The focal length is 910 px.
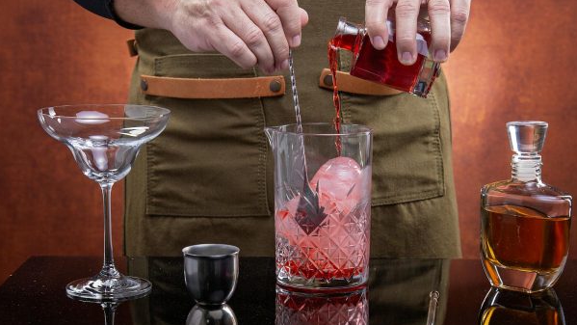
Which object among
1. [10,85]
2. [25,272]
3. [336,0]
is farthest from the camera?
[10,85]

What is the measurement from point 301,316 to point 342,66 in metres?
0.67

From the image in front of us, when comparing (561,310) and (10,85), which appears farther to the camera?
(10,85)

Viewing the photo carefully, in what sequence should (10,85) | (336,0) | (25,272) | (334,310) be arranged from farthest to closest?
(10,85), (336,0), (25,272), (334,310)

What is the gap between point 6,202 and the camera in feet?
9.85

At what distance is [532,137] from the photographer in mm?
1038

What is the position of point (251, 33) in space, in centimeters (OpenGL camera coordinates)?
(-5, 16, -115)

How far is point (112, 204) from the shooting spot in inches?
117

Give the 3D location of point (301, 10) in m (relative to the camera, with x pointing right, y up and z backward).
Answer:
(0.02, 0.20, -1.18)

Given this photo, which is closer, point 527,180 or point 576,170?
point 527,180

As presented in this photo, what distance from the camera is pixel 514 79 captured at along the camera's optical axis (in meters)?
2.97

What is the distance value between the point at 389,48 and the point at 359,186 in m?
0.23

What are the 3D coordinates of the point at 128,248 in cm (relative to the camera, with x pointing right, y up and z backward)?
(-28, -15, -161)

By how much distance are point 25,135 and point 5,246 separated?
38cm

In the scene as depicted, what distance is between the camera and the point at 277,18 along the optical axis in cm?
115

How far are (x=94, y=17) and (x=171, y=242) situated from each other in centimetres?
156

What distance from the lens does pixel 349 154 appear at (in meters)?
1.00

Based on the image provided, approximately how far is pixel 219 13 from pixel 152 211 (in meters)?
0.48

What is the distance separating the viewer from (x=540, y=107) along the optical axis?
297 cm

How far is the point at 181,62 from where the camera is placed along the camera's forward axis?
1520mm

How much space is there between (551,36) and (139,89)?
1.79m

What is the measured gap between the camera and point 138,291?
1073 millimetres

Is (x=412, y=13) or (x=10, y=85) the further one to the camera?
(x=10, y=85)
